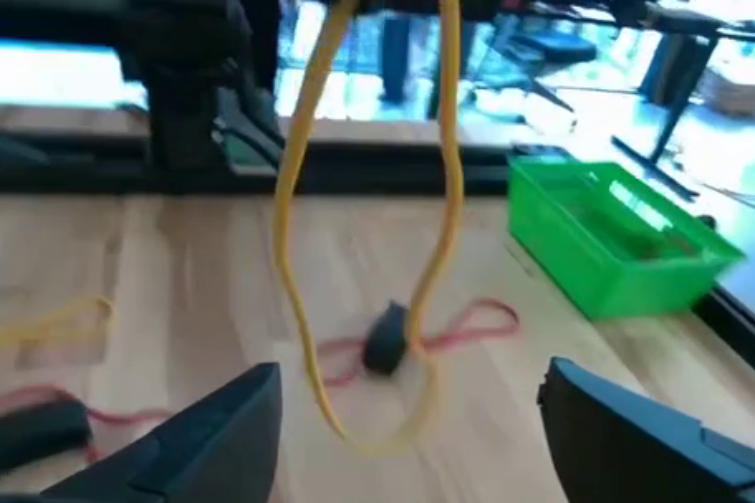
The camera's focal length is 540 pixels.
Which half of the frame is the better place to drop a tool that must not touch the green basket at (625, 225), left or right? Answer: left
If you kept only the pixel columns with index below width / 2, would the green basket at (625, 225) still be visible? Answer: no
